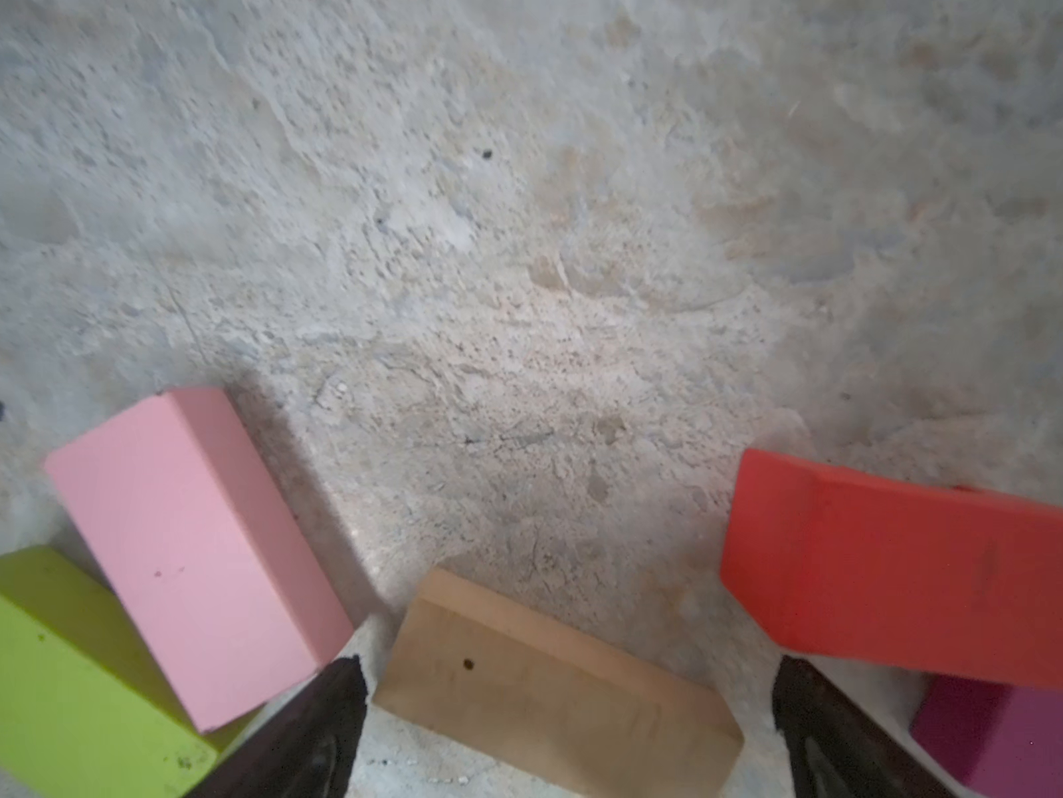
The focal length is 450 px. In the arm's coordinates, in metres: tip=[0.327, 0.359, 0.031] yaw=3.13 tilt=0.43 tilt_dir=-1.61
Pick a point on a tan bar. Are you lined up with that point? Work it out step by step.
Tan bar: pixel (557, 683)
Spot straight below the gripper: (561, 686)
Offset right in the picture ≈ 0.000 m
Offset up in the picture ≈ 0.002 m
Picture right, in the arm's axes = (cos(yaw), sin(yaw)) = (cos(3.13), sin(3.13)) = (-1.000, 0.012)
Picture up, in the arm's axes = (-sin(yaw), cos(yaw)) = (-0.012, -1.000)
Move = offset right · picture right + offset up · picture up = 0.000 · (-1.000, 0.012) + 0.002 · (-0.012, -1.000) = (0.000, -0.002) m
New position = tip + move = (0.327, 0.359) + (0.000, -0.002) = (0.327, 0.357) m
Length of the move = √(0.000² + (-0.002)²) = 0.002 m
Lined up (within 0.02 m)? 0.002 < 0.02, so yes
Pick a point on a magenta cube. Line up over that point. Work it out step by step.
Magenta cube: pixel (1027, 733)
Spot straight below the gripper: (561, 686)
Offset right in the picture ≈ 0.099 m
Offset up in the picture ≈ -0.009 m
Picture right, in the arm's axes = (cos(yaw), sin(yaw)) = (cos(3.13), sin(3.13)) = (-1.000, 0.012)
Picture up, in the arm's axes = (-sin(yaw), cos(yaw)) = (-0.012, -1.000)
Move = offset right · picture right + offset up · picture up = 0.099 · (-1.000, 0.012) + (-0.009) · (-0.012, -1.000) = (-0.099, 0.010) m
New position = tip + move = (0.327, 0.359) + (-0.099, 0.010) = (0.228, 0.369) m
Length of the move = √((-0.099)² + 0.010²) = 0.100 m
Lined up before moving (within 0.02 m)? 0.100 ≥ 0.02, so no
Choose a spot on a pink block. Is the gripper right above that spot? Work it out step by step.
Pink block: pixel (193, 545)
Spot straight below the gripper: (561, 686)
Offset right in the picture ≈ -0.071 m
Offset up in the picture ≈ 0.029 m
Picture right, in the arm's axes = (cos(yaw), sin(yaw)) = (cos(3.13), sin(3.13)) = (-1.000, 0.012)
Picture up, in the arm's axes = (-sin(yaw), cos(yaw)) = (-0.012, -1.000)
Move = offset right · picture right + offset up · picture up = -0.071 · (-1.000, 0.012) + 0.029 · (-0.012, -1.000) = (0.071, -0.030) m
New position = tip + move = (0.327, 0.359) + (0.071, -0.030) = (0.398, 0.329) m
Length of the move = √(0.071² + (-0.030)²) = 0.077 m
Lined up (within 0.02 m)? 0.077 ≥ 0.02, so no
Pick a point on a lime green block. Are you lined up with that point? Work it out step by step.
Lime green block: pixel (54, 677)
Spot straight below the gripper: (561, 686)
Offset right in the picture ≈ -0.100 m
Offset up in the picture ≈ 0.005 m
Picture right, in the arm's axes = (cos(yaw), sin(yaw)) = (cos(3.13), sin(3.13)) = (-1.000, 0.012)
Picture up, in the arm's axes = (-sin(yaw), cos(yaw)) = (-0.012, -1.000)
Move = offset right · picture right + offset up · picture up = -0.100 · (-1.000, 0.012) + 0.005 · (-0.012, -1.000) = (0.100, -0.006) m
New position = tip + move = (0.327, 0.359) + (0.100, -0.006) = (0.427, 0.353) m
Length of the move = √(0.100² + (-0.006)²) = 0.100 m
Lined up (within 0.02 m)? 0.100 ≥ 0.02, so no
